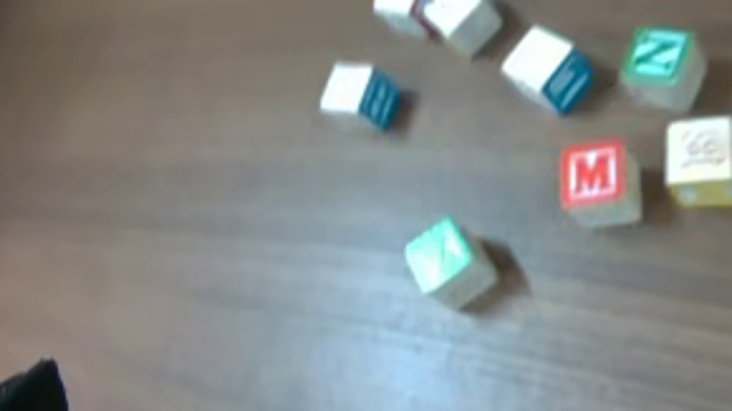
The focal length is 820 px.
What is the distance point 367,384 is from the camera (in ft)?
1.423

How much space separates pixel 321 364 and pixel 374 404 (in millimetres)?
43

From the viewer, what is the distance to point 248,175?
54.7 cm

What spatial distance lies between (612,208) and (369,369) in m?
0.153

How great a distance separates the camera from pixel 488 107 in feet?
1.504

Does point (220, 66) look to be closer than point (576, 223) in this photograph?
No

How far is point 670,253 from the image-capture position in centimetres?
36.7

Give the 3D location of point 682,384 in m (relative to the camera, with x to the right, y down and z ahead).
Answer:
(0.135, 0.076, 0.343)

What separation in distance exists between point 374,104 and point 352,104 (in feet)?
0.047

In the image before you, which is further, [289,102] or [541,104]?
[289,102]

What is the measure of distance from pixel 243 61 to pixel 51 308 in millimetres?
216

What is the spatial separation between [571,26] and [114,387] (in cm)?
35.2

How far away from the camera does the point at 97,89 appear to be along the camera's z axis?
27.31 inches

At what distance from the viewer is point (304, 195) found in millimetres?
511

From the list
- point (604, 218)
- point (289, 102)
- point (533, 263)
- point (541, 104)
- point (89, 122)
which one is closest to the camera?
point (604, 218)

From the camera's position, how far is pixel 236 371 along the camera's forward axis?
0.487 m

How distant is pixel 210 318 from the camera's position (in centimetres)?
51.4

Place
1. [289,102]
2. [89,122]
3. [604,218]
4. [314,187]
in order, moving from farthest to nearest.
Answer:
[89,122] → [289,102] → [314,187] → [604,218]

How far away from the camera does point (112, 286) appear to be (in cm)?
57.8

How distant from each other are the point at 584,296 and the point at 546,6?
0.586 ft

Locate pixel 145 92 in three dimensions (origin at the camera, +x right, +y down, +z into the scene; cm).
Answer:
(-17.0, -9.0, 65.5)

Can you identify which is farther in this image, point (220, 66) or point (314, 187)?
point (220, 66)

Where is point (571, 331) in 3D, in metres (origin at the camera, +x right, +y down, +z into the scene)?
(0.096, 0.058, 0.381)
